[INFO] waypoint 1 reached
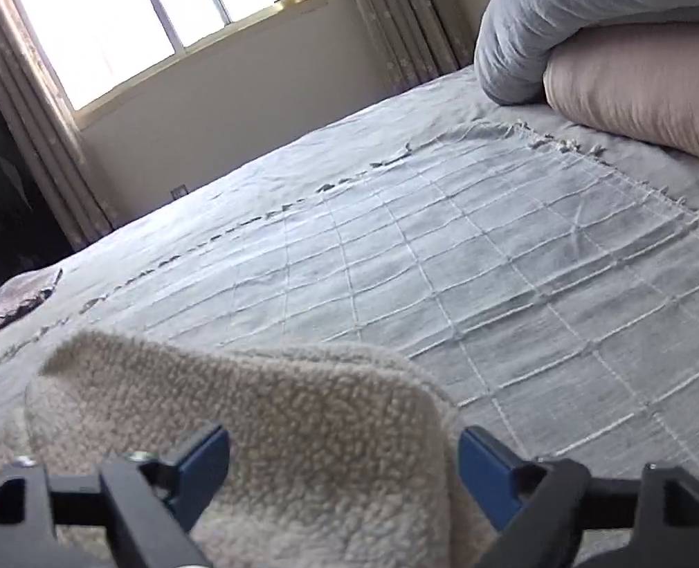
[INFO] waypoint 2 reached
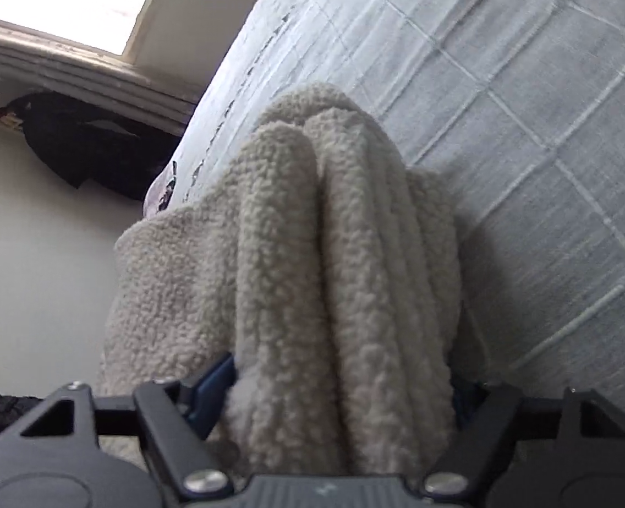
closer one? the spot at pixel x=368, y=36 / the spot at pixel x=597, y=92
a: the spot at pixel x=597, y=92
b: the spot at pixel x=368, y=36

a

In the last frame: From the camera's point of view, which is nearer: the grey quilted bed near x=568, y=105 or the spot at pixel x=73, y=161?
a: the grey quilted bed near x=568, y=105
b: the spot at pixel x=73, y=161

a

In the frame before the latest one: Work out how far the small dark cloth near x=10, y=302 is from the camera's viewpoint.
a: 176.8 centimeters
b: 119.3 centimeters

b

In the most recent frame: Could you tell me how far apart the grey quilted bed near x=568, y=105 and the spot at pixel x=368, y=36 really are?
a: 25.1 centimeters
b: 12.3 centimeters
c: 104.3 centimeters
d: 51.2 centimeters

a

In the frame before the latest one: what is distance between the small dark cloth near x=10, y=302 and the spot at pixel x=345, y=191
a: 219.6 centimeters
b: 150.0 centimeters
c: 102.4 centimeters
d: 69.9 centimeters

c

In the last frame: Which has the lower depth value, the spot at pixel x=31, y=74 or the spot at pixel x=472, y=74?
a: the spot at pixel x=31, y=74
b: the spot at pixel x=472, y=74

b

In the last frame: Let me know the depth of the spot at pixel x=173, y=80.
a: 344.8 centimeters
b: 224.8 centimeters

b

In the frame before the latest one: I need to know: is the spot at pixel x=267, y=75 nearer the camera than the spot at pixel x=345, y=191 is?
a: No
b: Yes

a

